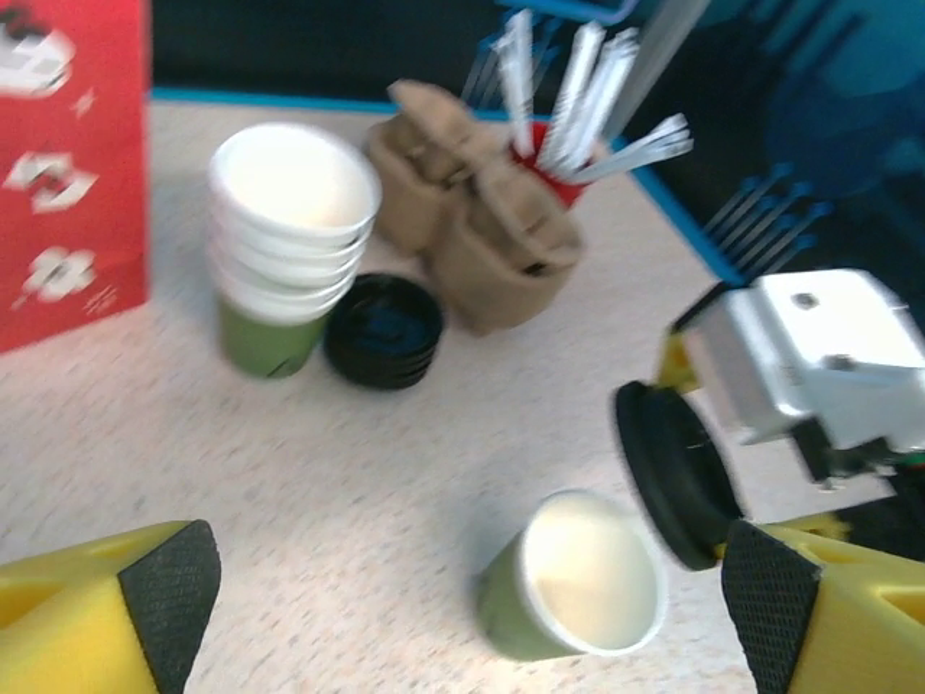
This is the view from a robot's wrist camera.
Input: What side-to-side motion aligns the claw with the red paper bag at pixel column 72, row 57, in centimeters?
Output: Looks like 18.7 cm left.
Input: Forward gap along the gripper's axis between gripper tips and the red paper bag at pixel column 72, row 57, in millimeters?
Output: 221 mm more.
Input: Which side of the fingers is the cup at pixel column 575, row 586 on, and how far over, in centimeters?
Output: Something like 6.5 cm right.
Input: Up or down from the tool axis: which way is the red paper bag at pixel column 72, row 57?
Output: It's up.
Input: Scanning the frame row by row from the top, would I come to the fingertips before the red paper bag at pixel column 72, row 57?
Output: No.
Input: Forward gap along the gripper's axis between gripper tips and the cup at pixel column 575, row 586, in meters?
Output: Around 0.172 m forward.
